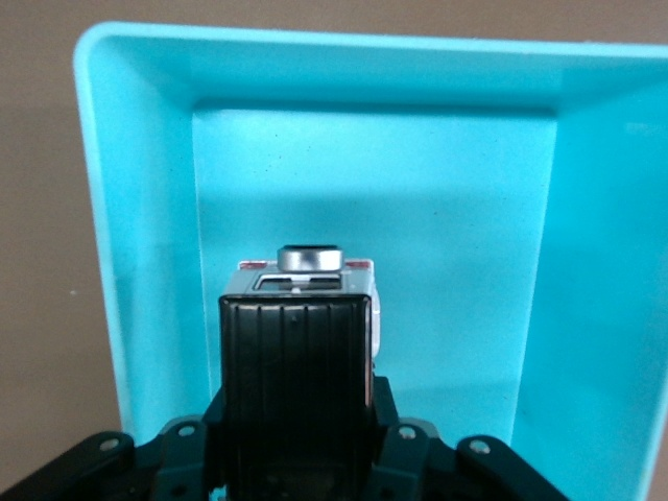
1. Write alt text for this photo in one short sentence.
A black robotic gripper with a silvery object at its tip reaches over a turquoise plastic bin on a brown surface.
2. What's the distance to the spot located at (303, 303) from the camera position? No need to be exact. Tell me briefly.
12 cm.
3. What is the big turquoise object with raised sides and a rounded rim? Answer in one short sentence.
It is a plastic bin.
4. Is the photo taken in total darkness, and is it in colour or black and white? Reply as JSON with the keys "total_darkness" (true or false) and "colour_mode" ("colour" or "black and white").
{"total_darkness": false, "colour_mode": "colour"}
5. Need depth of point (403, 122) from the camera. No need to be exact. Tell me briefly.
Around 24 cm.
